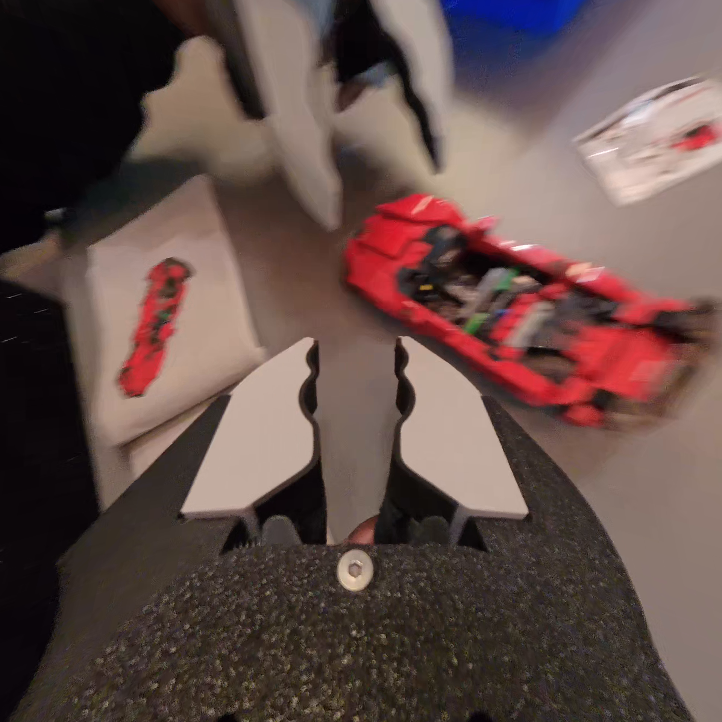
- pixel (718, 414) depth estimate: 14.3 centimetres
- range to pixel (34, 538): 21.0 centimetres
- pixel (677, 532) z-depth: 14.0 centimetres
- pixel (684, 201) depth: 16.2 centimetres
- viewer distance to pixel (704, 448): 14.3 centimetres
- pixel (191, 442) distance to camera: 7.7 centimetres
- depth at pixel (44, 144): 22.3 centimetres
